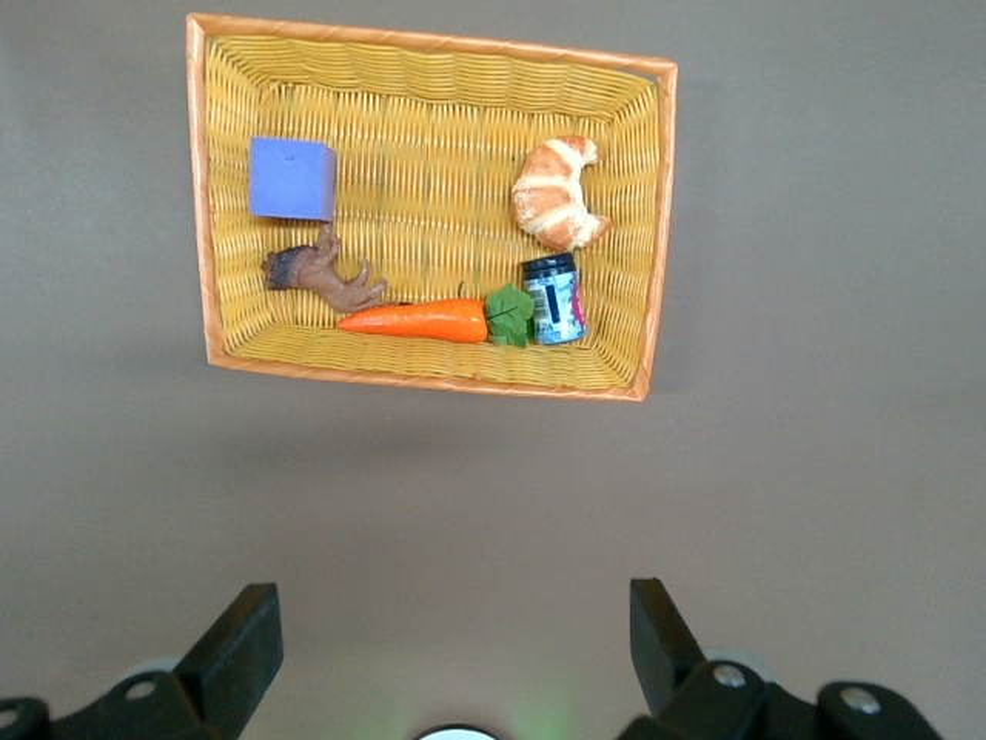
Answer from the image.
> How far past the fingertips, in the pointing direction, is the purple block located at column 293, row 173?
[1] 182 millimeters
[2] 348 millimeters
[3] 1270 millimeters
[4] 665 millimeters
[2] 348 millimeters
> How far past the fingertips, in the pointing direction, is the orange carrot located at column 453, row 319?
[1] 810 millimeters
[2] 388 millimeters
[2] 388 millimeters
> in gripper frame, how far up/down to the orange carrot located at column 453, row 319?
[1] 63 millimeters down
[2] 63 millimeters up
[2] 63 millimeters up
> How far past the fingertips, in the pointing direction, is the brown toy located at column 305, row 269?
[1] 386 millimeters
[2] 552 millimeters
[1] 386 millimeters
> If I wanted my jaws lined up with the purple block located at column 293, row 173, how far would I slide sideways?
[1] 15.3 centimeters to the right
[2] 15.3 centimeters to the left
[2] 15.3 centimeters to the left
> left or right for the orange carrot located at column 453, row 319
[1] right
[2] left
[2] left
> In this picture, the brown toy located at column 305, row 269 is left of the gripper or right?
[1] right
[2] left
[2] left
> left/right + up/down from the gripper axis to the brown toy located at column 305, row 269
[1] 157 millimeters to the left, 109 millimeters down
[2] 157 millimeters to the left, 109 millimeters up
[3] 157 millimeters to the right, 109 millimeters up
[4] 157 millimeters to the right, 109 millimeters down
[2] 157 millimeters to the left, 109 millimeters up
